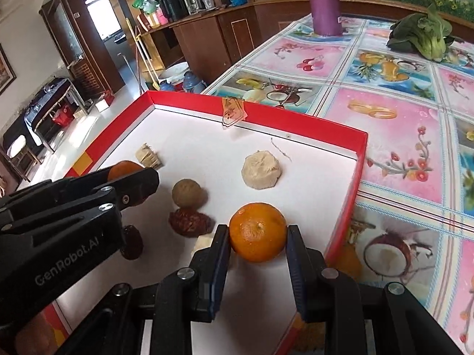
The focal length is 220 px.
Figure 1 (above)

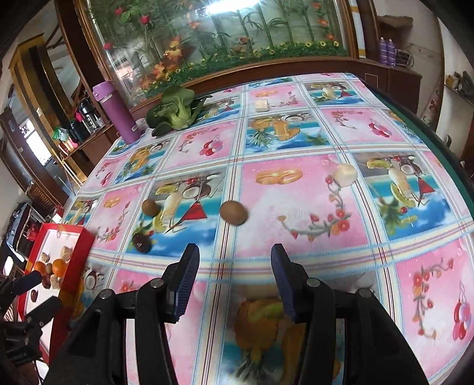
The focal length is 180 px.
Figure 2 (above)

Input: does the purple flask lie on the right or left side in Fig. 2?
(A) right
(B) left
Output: B
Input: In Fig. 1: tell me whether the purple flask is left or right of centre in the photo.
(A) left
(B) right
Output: B
